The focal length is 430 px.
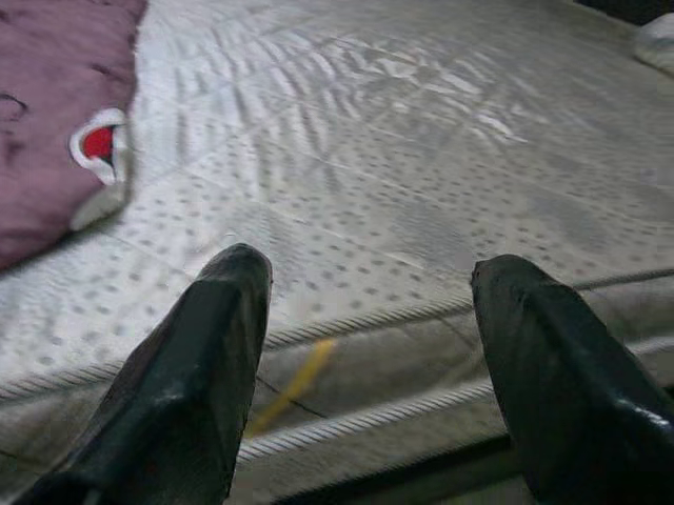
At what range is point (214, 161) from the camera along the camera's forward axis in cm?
41.3

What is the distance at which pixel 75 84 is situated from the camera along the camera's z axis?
0.416 meters

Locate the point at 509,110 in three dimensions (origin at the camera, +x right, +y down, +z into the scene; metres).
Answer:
(0.244, -0.196, 0.608)

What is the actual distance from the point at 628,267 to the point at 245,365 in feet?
1.329

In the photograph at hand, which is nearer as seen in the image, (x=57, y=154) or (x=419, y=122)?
(x=57, y=154)

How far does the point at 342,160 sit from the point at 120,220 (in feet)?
0.722

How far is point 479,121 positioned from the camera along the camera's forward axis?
0.568m

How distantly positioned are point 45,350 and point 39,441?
4.8 cm

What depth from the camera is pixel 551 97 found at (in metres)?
0.679

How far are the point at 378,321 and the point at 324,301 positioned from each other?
0.131ft

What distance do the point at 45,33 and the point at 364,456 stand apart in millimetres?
599

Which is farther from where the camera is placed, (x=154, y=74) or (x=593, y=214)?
(x=154, y=74)

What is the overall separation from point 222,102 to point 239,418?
19.30 inches

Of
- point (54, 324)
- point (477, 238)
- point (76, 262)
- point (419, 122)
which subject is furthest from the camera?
point (419, 122)

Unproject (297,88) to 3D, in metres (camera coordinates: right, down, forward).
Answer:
(-0.054, -0.212, 0.568)

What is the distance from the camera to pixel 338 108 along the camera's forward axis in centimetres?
53.8

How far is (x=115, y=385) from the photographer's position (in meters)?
0.062

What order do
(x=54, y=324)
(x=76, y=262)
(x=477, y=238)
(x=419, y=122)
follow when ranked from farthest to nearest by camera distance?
(x=419, y=122) → (x=477, y=238) → (x=76, y=262) → (x=54, y=324)

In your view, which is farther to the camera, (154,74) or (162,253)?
(154,74)

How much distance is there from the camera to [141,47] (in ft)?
1.969

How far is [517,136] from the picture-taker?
54.8 cm

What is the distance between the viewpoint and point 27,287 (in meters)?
0.274

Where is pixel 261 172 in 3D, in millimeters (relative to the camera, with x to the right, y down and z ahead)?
(-73, -73, 411)
